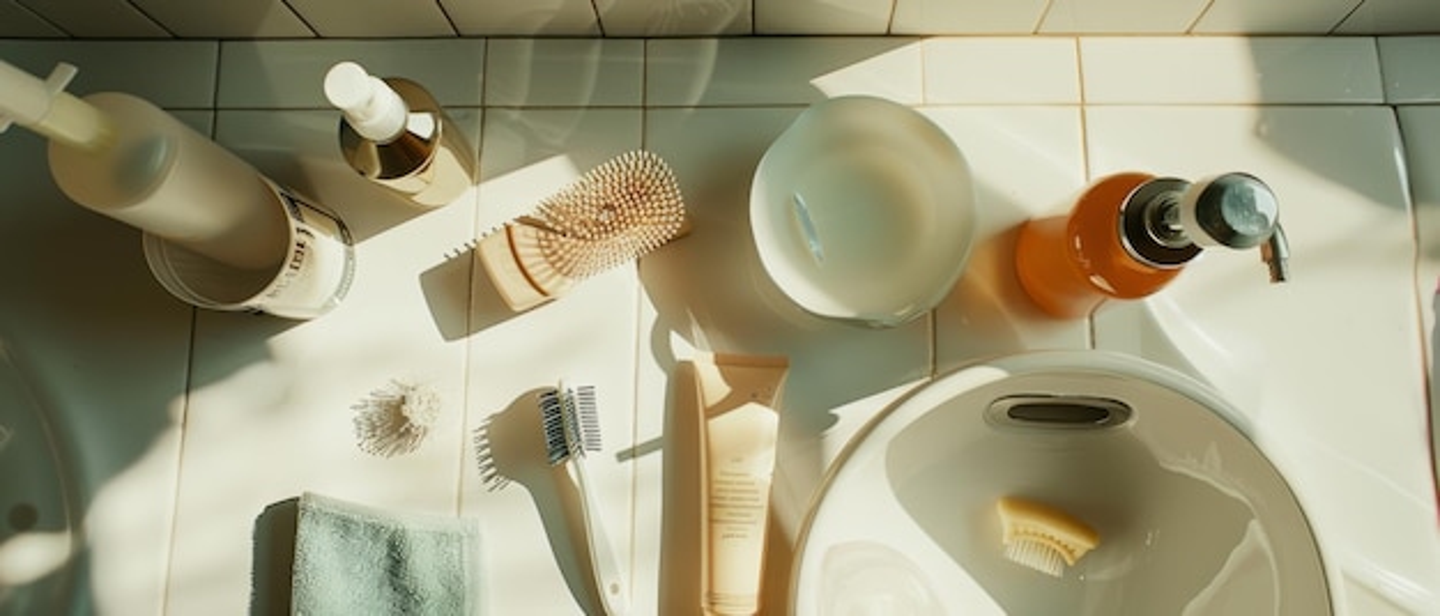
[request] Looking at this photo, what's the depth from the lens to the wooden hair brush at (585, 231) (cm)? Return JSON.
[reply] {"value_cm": 59.6}
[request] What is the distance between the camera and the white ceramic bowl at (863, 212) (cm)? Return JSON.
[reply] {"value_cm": 60.5}
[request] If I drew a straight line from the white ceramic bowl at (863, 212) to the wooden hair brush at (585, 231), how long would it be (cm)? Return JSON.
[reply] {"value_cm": 14.8}
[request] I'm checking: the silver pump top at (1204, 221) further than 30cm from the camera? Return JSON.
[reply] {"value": true}
